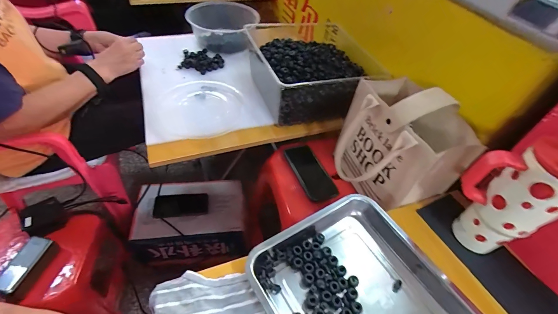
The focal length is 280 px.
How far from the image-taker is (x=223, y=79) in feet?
2.61

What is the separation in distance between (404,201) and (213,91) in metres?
0.55

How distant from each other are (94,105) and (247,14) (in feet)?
1.99

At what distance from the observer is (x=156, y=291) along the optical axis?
0.40 m

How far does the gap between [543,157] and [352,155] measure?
331mm

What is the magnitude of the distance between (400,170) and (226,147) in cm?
38.4

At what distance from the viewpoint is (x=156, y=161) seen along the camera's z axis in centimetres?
62.7

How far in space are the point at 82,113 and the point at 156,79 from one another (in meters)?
0.21

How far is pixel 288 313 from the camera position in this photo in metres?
0.41

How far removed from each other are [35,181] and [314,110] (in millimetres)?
741

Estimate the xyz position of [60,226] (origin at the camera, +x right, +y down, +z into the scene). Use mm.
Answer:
(-554, 176, 707)

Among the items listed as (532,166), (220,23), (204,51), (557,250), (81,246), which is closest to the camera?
(532,166)

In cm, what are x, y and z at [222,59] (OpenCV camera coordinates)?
(-17.8, -30.8, 88.1)

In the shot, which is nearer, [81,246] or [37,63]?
[37,63]

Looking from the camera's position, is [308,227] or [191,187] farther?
[191,187]

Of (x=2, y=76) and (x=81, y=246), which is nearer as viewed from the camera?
(x=2, y=76)

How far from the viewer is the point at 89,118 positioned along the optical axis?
28.27 inches

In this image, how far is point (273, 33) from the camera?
103.2 cm

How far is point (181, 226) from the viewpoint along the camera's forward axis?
2.777 feet

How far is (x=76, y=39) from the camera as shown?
72.7cm

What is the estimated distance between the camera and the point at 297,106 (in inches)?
27.02

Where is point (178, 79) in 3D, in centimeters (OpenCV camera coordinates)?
(-29.6, -22.9, 82.0)

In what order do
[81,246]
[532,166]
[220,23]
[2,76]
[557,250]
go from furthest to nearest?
[220,23]
[81,246]
[557,250]
[2,76]
[532,166]
